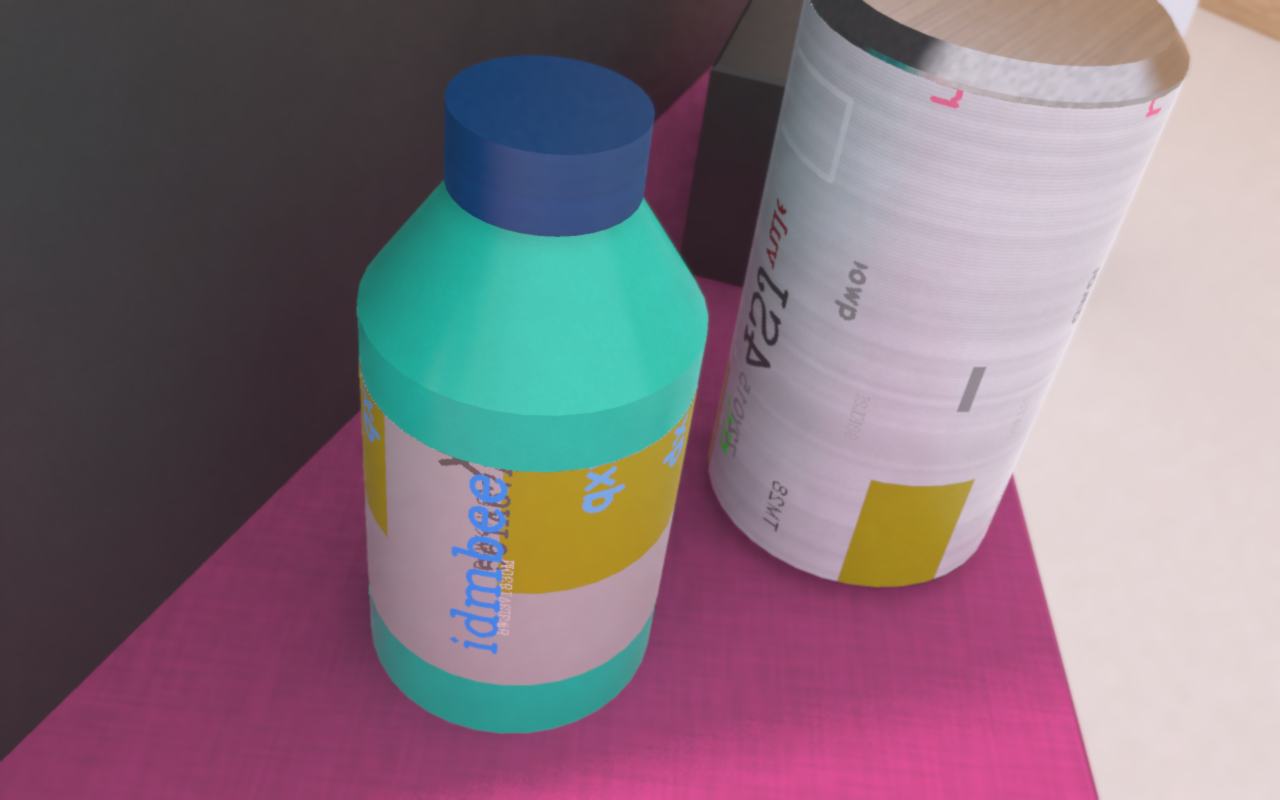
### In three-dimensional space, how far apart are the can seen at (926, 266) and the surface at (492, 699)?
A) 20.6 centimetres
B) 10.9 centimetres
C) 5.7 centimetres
B) 10.9 centimetres

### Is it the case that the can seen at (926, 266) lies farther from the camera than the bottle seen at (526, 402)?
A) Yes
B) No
A) Yes

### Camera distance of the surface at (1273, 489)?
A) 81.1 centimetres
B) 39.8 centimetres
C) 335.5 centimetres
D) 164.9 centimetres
D) 164.9 centimetres

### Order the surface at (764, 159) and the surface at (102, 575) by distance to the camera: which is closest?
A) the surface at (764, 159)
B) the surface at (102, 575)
B) the surface at (102, 575)

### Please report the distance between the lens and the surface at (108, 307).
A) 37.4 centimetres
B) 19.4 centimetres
B) 19.4 centimetres

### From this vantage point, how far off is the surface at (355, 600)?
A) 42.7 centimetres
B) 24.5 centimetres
B) 24.5 centimetres

